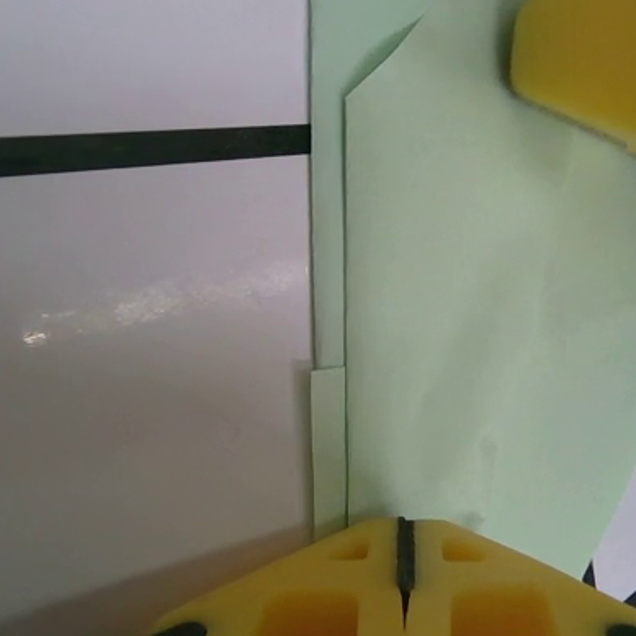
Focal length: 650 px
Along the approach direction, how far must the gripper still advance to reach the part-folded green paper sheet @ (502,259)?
Around 36 mm.
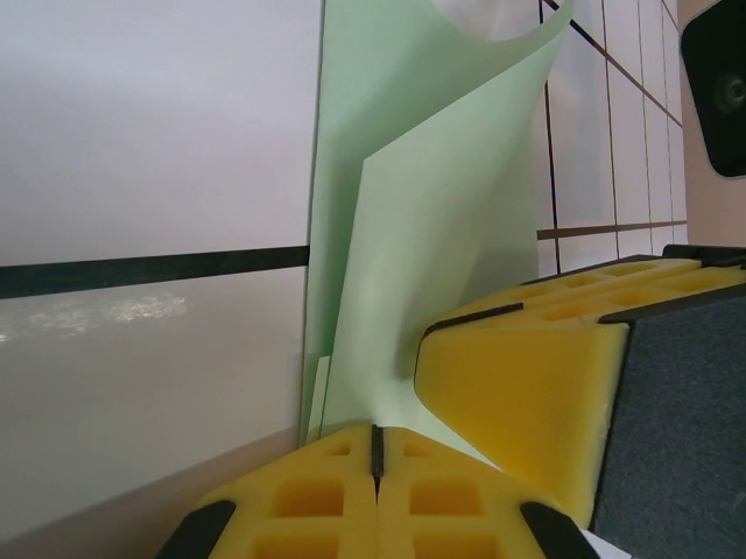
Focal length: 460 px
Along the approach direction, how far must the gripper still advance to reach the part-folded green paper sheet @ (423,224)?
Around 39 mm.
